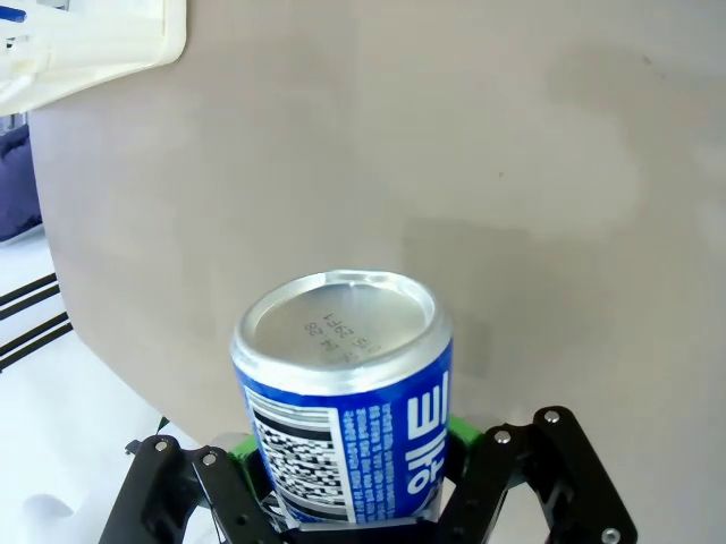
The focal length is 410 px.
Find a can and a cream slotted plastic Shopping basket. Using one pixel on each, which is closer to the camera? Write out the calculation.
Can: at (342, 351), depth ≈ 9.0 cm
Cream slotted plastic Shopping basket: at (66, 45), depth ≈ 13.9 cm
Comparison: 9.0 < 13.9
Closer: can
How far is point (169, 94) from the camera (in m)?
0.23
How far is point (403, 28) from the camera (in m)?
0.14
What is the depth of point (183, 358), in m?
0.32
